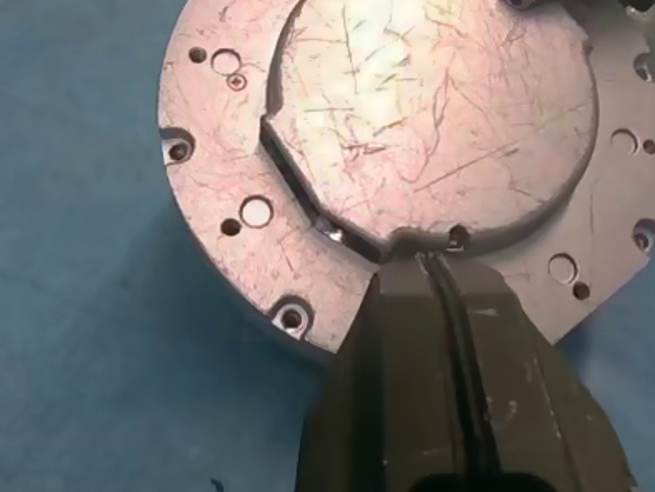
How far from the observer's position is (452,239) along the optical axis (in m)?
0.108

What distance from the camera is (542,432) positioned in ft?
0.203

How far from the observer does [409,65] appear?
11.7 centimetres

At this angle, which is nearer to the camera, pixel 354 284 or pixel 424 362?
pixel 424 362

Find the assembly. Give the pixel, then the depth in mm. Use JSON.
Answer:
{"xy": [417, 132], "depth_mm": 112}

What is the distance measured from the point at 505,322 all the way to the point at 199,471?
8.0 cm

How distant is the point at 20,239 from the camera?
0.508ft

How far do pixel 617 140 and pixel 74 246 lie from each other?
0.120 m

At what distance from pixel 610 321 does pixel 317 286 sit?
8.4 cm

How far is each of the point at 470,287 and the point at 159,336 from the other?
8.5 centimetres

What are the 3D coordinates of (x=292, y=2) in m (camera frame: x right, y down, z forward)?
(-0.007, -0.046, 0.123)

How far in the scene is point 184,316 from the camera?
0.480 ft

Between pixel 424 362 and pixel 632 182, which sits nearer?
pixel 424 362

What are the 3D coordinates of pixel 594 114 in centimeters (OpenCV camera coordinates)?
(5.0, -2.5, 12.0)

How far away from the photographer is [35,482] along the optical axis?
126 millimetres

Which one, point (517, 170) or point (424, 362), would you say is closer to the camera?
point (424, 362)

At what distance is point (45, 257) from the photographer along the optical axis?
0.152 meters

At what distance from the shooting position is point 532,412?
0.208 feet
